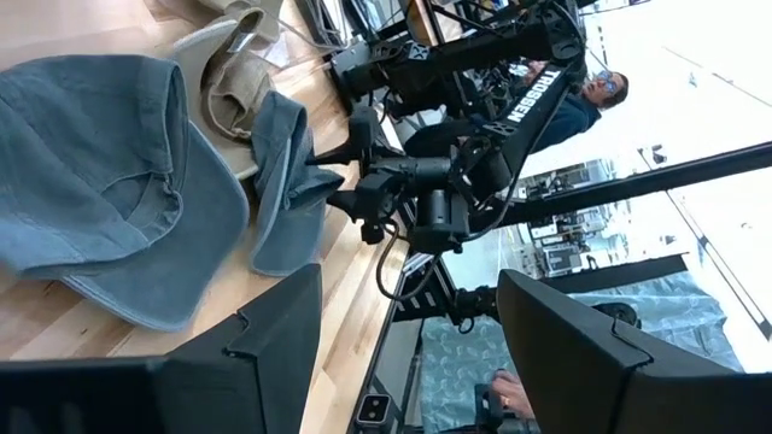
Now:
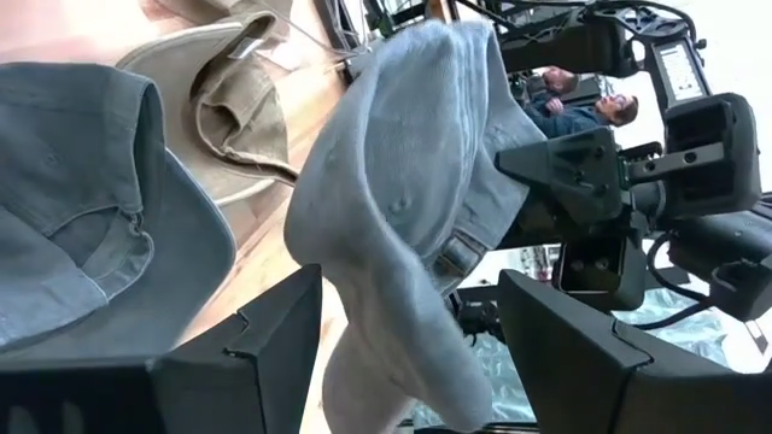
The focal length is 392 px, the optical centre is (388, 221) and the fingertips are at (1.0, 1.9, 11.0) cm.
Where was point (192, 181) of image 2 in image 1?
[212, 150]
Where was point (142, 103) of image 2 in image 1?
[168, 81]
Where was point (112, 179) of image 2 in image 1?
[148, 145]
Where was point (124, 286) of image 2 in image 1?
[161, 235]
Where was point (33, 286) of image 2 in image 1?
[93, 230]
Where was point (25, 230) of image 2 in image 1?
[84, 185]
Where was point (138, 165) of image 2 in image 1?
[168, 134]
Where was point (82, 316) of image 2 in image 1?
[133, 253]
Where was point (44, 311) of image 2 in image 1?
[104, 247]
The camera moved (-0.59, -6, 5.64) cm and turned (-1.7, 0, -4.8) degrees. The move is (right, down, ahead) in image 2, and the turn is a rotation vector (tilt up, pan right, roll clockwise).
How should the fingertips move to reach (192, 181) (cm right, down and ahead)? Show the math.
Same point in image 1: (212, 150)
Lens distortion: small
Corrected for the turn = (212, 150) rotated by (1.7, 0, 4.8) degrees = (218, 123)
Disparity in y = 123 − 181 = -58 px
Pixels from centre = 123 − 221 = -98 px
Depth = (focal length × move down − pixels from centre × move ahead) ÷ disparity = (392 × (-6) − (-98) × 5.64) ÷ (-58) = (-2352 − (-552.72)) ÷ (-58) = -1799.28 ÷ (-58) = 31.0 cm
Right of the camera = (x − centre x) × depth ÷ focal length = (192 − 388) × 31.0 ÷ 392 = -15.5 cm
Down from the camera = (y − centre y) × depth ÷ focal length = (181 − 221) × 31.0 ÷ 392 = -3.2 cm
From the fingertips = (right, down, depth) − fingertips = (-15.5, -3.2, 31.0) − (1.0, 1.9, 11.0) = (-16.5, -5.1, 20.0) cm
Would closing now pinch that exact spot? no
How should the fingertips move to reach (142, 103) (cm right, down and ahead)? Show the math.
Same point in image 1: (168, 81)
Lens distortion: small
Corrected for the turn = (168, 81) rotated by (1.7, 0, 4.8) degrees = (179, 50)
Disparity in y = 50 − 103 = -53 px
Pixels from centre = 50 − 221 = -171 px
Depth = (focal length × move down − pixels from centre × move ahead) ÷ disparity = (392 × (-6) − (-171) × 5.64) ÷ (-53) = (-2352 − (-964.44)) ÷ (-53) = -1387.56 ÷ (-53) = 26.2 cm
Right of the camera ≈ -16.6 cm
Down from the camera ≈ -8.0 cm
From the fingertips = (right, down, depth) − fingertips = (-16.6, -8.0, 26.2) − (1.0, 1.9, 11.0) = (-17.6, -9.9, 15.2) cm
Would closing now pinch that exact spot? no
